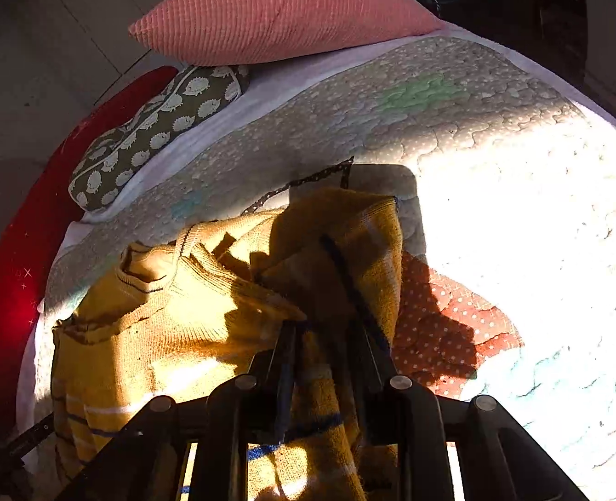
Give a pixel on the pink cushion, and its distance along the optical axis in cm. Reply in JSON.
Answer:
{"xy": [281, 11], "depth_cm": 25.3}

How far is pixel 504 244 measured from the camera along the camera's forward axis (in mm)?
125

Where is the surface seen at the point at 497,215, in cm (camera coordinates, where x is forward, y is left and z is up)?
(13.2, -10.6, 2.0)

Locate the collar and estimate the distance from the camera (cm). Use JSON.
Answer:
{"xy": [152, 268], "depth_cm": 23.4}

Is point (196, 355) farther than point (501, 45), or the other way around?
point (501, 45)

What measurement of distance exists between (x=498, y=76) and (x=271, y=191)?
0.781ft

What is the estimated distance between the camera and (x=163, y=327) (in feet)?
0.520

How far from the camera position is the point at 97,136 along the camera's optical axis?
0.607 m

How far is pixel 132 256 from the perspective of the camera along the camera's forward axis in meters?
0.261

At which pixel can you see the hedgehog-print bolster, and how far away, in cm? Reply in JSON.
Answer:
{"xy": [156, 130], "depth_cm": 40.7}

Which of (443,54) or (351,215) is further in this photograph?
(443,54)

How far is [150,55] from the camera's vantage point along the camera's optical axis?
1.321 metres

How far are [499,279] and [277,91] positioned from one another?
1.199ft

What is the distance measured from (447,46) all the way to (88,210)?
651 millimetres

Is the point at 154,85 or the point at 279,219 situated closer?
the point at 279,219

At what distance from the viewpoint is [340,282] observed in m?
0.121

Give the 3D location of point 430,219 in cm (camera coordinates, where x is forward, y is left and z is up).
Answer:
(15.2, -7.1, 1.8)

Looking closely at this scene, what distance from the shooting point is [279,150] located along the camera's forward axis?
25.4 cm

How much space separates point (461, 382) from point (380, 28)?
1.457 ft

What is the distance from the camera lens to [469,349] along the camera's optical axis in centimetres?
11.2
